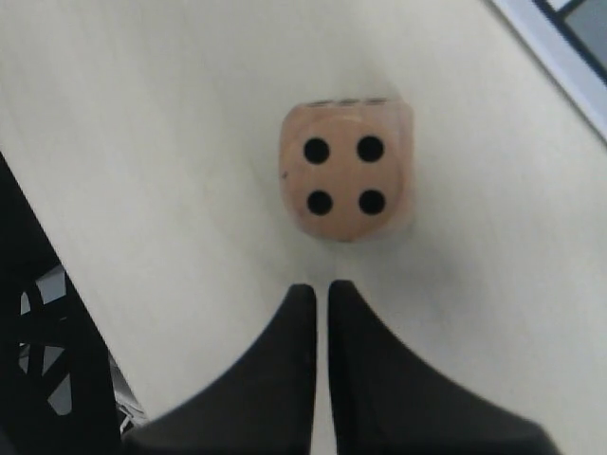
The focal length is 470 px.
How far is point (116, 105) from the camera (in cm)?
13.4
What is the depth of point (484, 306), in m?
0.13
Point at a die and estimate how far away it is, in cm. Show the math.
Pixel: (345, 170)
Edge pixels: (279, 170), (412, 170)
Size in pixels = 412 − 279 = 133 px
Real size ≈ 3.1 cm
Depth = focal length × real size / size in pixels = 470 × 3.1 / 133 = 11.0 cm
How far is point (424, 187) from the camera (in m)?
0.12
